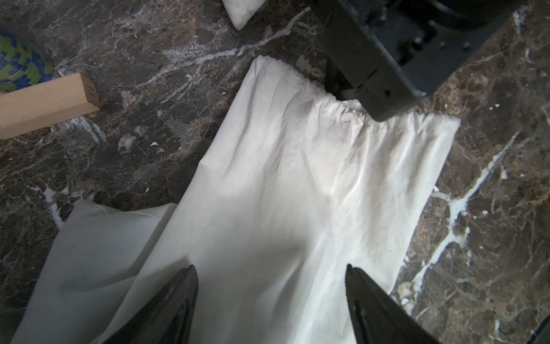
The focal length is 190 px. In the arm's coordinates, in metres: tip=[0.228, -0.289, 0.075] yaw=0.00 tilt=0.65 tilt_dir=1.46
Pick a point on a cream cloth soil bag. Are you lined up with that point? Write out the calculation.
Cream cloth soil bag: at (306, 196)
Where the gripper would land if lowered vertically: (264, 247)
Gap right in the picture ≈ 0.024 m
Gap up in the picture ≈ 0.037 m
Picture right, in the arm's axes = (cos(yaw), sin(yaw)) = (cos(0.00), sin(0.00)) = (1.000, 0.000)
Picture up, in the arm's axes = (-sin(yaw), cos(yaw)) = (0.000, 1.000)
Move = gap right * picture right + gap up * picture up = 0.024 * (1.000, 0.000) + 0.037 * (0.000, 1.000) = (0.024, 0.037) m
Goal = tip + move = (0.228, -0.289) + (0.024, 0.037) = (0.252, -0.252) m
Length of the move = sqrt(0.024^2 + 0.037^2) = 0.044 m
Lined up (within 0.02 m)? 0.044 >= 0.02, so no
